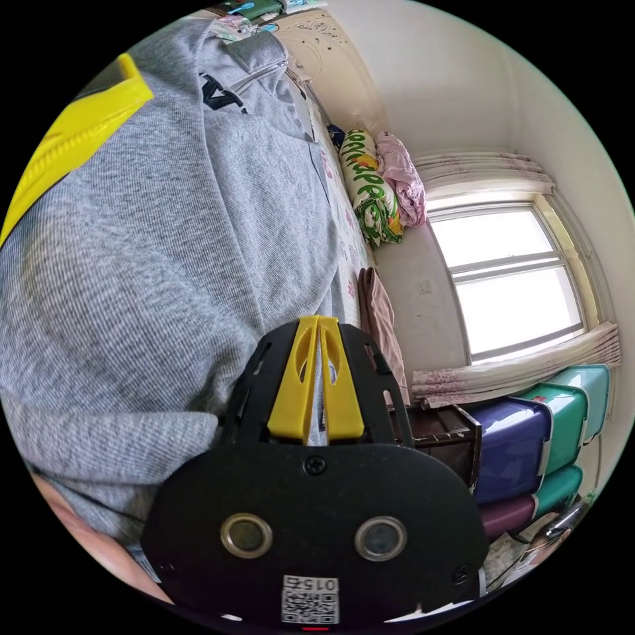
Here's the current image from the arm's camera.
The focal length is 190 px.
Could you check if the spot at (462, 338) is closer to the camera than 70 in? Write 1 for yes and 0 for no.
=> 1
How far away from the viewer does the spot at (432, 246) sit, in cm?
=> Around 134 cm.
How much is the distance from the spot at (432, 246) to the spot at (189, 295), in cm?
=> Around 174 cm.
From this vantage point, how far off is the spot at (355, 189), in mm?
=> Around 1008 mm.
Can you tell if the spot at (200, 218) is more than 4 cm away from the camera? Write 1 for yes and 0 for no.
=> 1
